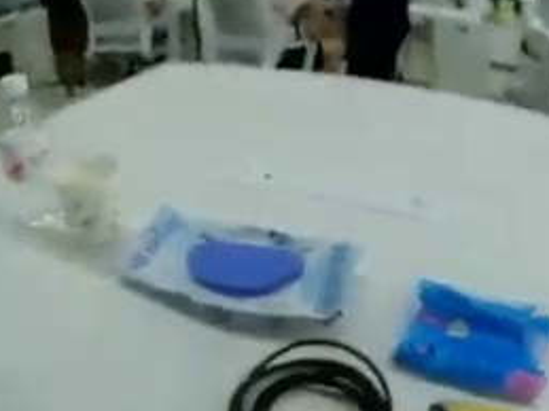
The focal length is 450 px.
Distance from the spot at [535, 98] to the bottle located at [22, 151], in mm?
2849 mm
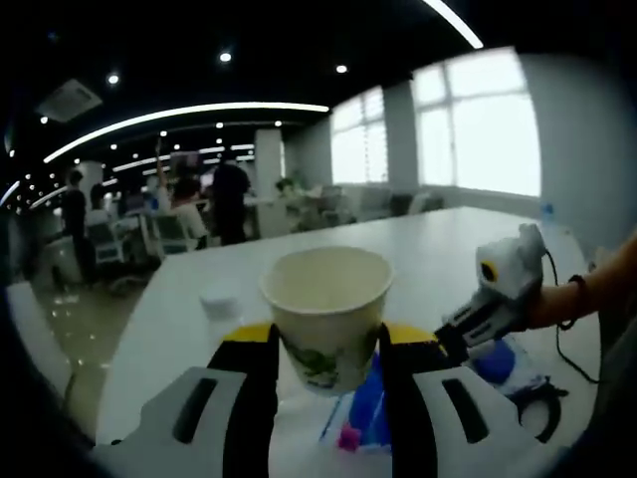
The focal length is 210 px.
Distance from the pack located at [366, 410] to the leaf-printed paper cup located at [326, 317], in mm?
182 mm
